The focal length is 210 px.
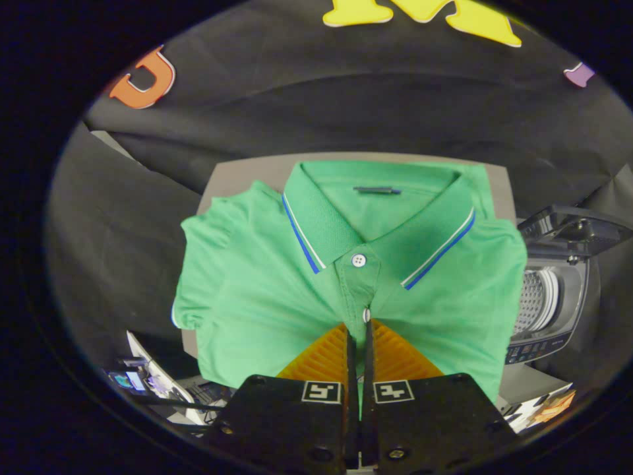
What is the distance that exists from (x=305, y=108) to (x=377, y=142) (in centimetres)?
27.0

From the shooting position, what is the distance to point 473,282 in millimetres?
127

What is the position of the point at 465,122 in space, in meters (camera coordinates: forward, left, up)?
(0.397, -0.392, 0.384)

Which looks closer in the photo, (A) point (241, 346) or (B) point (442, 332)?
(B) point (442, 332)

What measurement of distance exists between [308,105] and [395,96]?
217mm

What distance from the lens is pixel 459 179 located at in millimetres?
142

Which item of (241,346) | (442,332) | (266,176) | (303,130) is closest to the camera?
(442,332)

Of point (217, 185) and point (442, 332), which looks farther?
point (217, 185)

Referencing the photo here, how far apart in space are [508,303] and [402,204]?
0.14 meters

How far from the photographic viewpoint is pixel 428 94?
335 mm

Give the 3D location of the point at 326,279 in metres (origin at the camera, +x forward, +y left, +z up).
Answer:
(0.159, -0.007, -0.036)

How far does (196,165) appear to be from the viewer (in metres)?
0.73

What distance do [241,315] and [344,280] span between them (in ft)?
0.35

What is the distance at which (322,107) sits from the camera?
450mm

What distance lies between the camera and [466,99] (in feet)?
1.00

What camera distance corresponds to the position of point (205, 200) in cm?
25.1

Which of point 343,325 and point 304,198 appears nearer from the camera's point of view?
point 343,325

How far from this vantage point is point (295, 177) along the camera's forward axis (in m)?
0.18

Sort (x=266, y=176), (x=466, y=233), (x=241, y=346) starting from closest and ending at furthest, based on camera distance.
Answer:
(x=466, y=233)
(x=241, y=346)
(x=266, y=176)

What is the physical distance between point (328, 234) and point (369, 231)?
1.29 inches

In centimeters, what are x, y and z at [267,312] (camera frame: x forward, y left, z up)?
(16.9, 4.5, -7.2)

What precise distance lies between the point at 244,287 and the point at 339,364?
125 mm

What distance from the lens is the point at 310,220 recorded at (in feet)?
0.56
